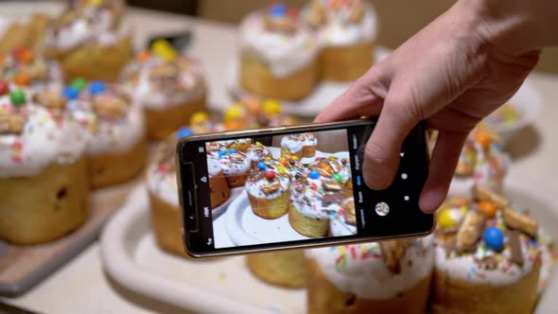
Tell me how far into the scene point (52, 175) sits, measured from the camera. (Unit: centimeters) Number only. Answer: 75
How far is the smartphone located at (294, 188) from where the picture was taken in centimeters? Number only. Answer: 58
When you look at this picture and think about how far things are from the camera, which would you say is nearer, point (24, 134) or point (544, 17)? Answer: point (544, 17)
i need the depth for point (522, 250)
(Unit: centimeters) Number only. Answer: 65
